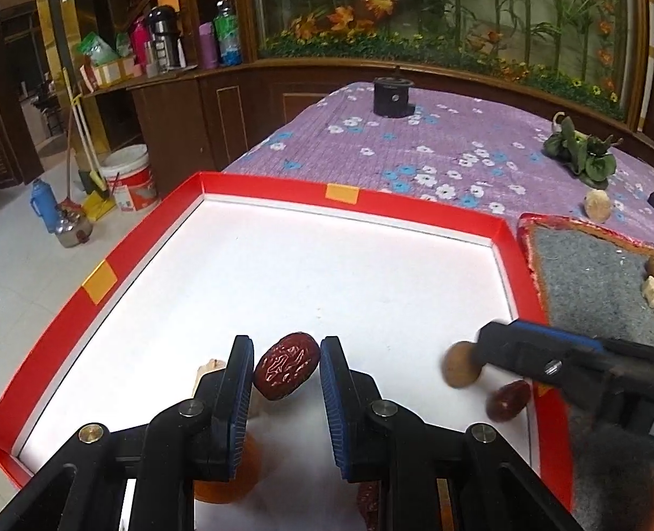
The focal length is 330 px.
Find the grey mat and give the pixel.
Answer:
(611, 283)

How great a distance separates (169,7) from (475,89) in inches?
61.25

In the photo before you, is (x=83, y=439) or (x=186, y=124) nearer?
(x=83, y=439)

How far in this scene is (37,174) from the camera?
2.326 meters

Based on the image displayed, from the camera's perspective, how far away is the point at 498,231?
0.784 feet

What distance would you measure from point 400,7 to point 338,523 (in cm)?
150.1

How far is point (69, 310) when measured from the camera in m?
0.143

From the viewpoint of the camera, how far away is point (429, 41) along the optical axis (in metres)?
1.109

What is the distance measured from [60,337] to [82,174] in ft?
7.389

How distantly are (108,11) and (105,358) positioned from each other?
222.5 centimetres

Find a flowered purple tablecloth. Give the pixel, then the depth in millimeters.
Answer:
(396, 150), 400 millimeters

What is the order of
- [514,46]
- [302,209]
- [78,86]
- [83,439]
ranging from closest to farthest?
[83,439] < [302,209] < [514,46] < [78,86]

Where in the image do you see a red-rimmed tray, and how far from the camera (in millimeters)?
(423, 211), 251 millimeters

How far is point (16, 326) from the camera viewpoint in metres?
1.030

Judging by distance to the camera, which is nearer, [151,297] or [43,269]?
[151,297]

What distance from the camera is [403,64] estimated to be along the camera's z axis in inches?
45.15

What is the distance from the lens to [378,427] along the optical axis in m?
0.074

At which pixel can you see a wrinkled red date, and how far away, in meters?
(286, 365), 0.113 meters

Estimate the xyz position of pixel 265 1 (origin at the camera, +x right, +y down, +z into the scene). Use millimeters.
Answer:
(-228, -1176, 1110)

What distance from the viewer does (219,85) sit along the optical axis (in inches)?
49.35

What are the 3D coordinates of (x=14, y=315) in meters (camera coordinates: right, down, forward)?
(-1.516, 0.247, 1.074)
